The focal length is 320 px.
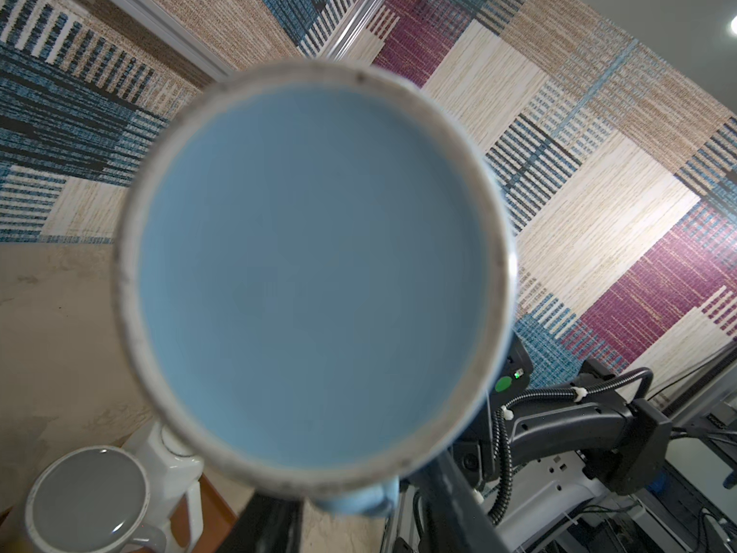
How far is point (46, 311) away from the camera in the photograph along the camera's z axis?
0.433m

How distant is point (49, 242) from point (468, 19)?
0.887 meters

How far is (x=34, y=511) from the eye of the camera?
0.211 meters

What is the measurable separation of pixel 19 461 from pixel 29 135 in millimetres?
387

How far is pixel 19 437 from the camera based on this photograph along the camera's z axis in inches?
12.76

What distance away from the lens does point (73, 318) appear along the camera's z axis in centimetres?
45.4

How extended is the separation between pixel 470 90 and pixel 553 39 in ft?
0.573

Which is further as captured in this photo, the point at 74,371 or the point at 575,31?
the point at 575,31

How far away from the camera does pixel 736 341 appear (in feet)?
2.037

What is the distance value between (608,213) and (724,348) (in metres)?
0.322

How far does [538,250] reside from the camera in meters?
0.677

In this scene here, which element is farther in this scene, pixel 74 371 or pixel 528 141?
pixel 528 141

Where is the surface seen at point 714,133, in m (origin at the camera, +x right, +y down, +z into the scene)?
(0.642, -0.247, 0.594)

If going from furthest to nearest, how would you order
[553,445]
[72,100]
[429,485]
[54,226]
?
[54,226], [72,100], [553,445], [429,485]

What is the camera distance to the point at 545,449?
1.131ft

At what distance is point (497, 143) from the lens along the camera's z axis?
0.673 m

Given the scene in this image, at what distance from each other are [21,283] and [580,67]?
0.996m

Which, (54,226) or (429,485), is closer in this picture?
(429,485)

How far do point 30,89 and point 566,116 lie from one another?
0.865 m

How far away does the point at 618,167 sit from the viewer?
2.071 feet

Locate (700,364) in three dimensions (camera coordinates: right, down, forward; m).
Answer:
(0.650, 0.160, 0.638)

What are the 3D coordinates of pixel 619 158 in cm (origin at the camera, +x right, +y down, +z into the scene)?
(49.3, -21.8, 62.9)

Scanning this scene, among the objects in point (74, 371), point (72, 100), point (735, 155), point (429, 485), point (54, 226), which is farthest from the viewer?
point (735, 155)
